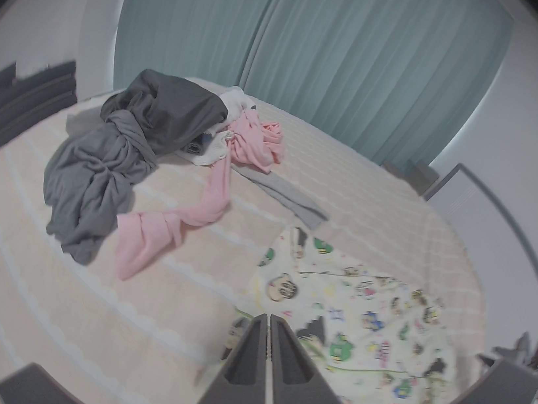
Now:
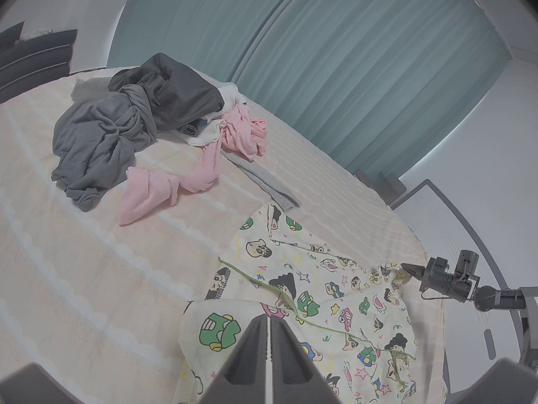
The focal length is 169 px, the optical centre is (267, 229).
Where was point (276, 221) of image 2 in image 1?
[301, 247]
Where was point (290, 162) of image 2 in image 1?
[312, 165]
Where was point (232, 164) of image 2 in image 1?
[246, 180]
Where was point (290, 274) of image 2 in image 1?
[321, 318]
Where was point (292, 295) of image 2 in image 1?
[323, 343]
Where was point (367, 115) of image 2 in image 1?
[389, 100]
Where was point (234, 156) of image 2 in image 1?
[248, 170]
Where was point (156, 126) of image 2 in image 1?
[154, 152]
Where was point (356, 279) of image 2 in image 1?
[396, 299]
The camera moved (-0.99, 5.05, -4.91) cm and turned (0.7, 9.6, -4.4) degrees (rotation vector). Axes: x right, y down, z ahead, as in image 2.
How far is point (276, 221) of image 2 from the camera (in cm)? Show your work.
Same point in image 1: (301, 247)
Lens distortion: small
Without the rotation = (301, 247) rotated by (-0.7, -9.6, 4.4) degrees = (271, 250)
Shift in y = 250 - 221 = 29 px
Pixels from centre = 250 - 229 = 21 px
Depth = (focal length * move down - pixels from centre * move ahead) / shift = (169 * 5.05 - 21 * (-4.91)) / 29 = (853.45 - (-103.11)) / 29 = 956.56 / 29 = 33.0 cm
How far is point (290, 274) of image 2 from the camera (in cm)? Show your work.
Same point in image 1: (321, 318)
Lens distortion: too large to triangulate
Estimated depth: about 25.8 cm
